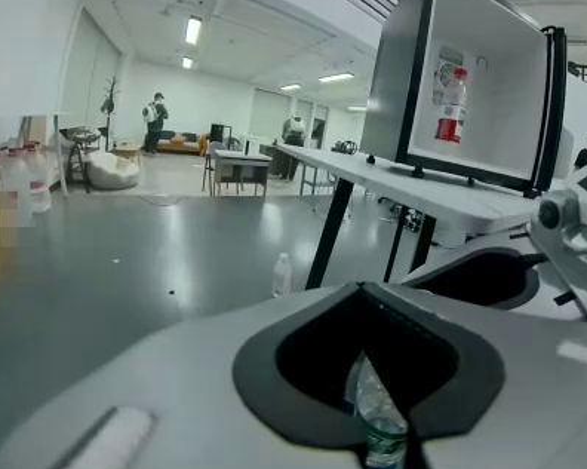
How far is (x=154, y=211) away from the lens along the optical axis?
2.07 metres

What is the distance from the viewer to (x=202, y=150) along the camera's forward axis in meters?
6.80

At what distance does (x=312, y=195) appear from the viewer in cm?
331.0

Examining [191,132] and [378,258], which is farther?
[191,132]

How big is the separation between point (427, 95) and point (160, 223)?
2073 millimetres

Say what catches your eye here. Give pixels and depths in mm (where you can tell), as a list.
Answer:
- fridge (475, 82): 432 mm
- small bottle (280, 276): 1138 mm
- white table (387, 172)
- red-labelled bottle (451, 106): 374 mm

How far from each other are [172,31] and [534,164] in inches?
226.96

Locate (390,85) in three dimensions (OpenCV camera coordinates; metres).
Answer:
(0.208, -0.337, 0.397)

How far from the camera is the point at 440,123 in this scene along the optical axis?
1.340 ft

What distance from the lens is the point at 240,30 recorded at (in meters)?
3.01

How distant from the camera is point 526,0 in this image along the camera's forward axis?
1.55 metres

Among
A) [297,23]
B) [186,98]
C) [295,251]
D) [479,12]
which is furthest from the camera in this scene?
[186,98]

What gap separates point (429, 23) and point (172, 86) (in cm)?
741.8

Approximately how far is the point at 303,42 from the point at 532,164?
4.26m

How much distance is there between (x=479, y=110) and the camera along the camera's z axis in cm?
46.3

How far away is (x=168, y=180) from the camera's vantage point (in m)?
3.89

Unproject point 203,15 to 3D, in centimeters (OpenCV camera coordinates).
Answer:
(-177.0, -334.1, 261.4)

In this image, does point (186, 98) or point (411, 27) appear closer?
point (411, 27)
